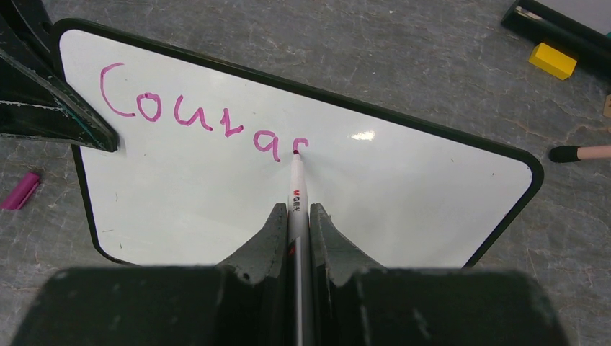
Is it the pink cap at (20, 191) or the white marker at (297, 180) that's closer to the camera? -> white marker
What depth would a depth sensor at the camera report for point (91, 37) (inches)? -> 6.9
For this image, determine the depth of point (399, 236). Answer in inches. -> 8.7
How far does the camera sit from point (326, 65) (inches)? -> 14.9
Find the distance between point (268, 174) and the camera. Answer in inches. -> 8.2
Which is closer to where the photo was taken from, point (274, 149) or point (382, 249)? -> point (274, 149)
